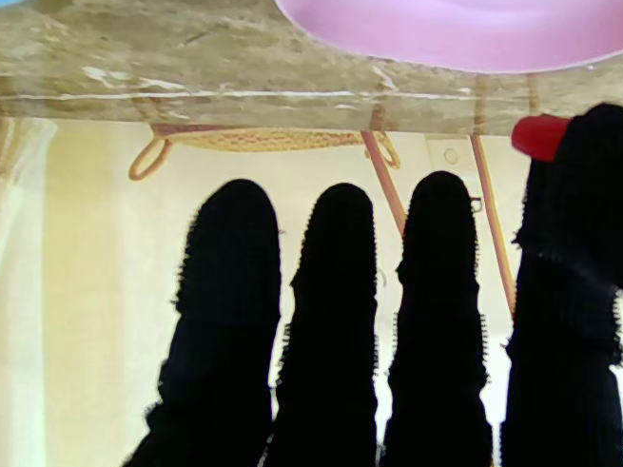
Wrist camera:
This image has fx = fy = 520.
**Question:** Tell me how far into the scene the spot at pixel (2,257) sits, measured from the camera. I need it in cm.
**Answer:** About 33.7 centimeters.

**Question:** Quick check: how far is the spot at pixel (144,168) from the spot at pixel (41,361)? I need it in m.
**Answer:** They're about 0.141 meters apart.

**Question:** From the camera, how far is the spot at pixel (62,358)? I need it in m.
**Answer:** Somewhere near 0.348 meters.

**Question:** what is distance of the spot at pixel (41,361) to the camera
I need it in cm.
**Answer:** I'd say 34.0 centimeters.

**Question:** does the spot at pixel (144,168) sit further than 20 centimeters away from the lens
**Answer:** Yep

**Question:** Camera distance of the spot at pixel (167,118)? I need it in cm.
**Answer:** Its depth is about 33.2 centimeters.

